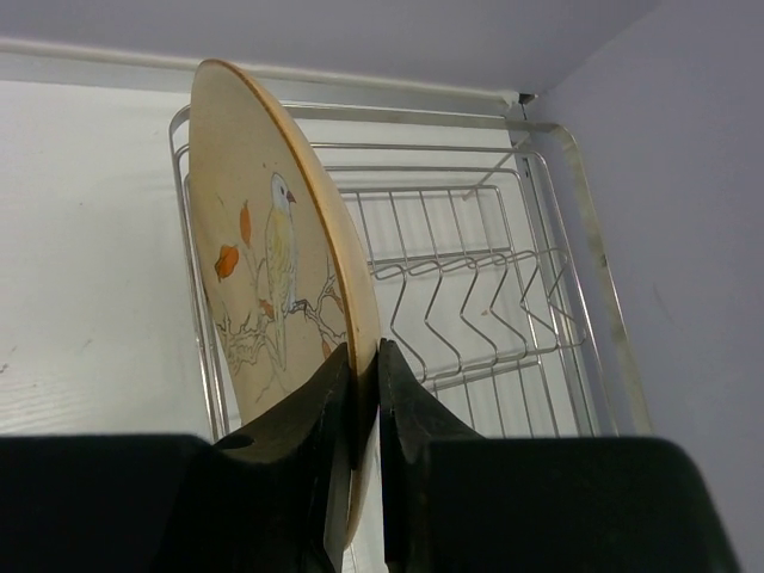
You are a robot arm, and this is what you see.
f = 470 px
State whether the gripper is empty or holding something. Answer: Holding something
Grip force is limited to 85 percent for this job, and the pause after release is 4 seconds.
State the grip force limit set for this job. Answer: 85 percent
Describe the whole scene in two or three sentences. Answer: A black gripper holds the edge of a cream plate decorated with a bird on a branch and orange leaves. Behind it is a metal wire rack on a white surface. Plain greyish-lavender walls or panels border the scene.
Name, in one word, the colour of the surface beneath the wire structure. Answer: White
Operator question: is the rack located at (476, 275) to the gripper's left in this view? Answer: No.
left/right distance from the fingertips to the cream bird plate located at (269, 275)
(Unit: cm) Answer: 4.4 cm to the left.
